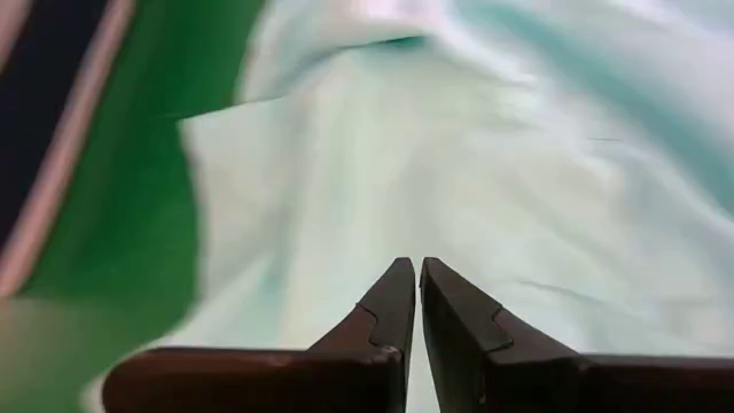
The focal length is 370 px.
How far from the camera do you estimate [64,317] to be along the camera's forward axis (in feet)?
0.855

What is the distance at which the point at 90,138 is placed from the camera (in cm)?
29.7

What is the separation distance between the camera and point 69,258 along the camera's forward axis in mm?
272

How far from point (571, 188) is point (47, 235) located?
0.371m

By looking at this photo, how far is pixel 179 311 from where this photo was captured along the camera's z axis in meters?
0.244

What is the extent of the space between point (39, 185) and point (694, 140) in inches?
16.43

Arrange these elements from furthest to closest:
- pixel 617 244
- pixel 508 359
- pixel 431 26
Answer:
pixel 431 26 > pixel 617 244 > pixel 508 359

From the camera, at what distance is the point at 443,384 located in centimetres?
7.9

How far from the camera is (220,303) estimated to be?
240 millimetres

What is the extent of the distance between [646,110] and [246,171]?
0.833 ft

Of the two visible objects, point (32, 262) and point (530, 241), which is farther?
point (32, 262)

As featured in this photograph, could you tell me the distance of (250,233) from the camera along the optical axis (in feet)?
0.809

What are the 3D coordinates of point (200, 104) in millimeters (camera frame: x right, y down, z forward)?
(-130, -80, 282)

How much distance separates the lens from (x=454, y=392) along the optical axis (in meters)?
0.071

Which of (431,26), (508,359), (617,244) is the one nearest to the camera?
(508,359)

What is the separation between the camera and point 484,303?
74mm

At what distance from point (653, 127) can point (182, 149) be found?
1.014ft

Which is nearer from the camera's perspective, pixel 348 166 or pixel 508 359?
pixel 508 359

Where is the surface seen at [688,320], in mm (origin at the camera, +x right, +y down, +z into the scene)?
(162, 56, 187)

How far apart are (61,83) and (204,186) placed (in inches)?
4.81

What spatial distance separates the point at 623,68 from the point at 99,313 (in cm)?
37.8

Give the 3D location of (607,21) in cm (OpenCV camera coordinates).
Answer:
(14.9, -11.9, 23.0)

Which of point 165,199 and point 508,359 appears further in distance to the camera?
point 165,199
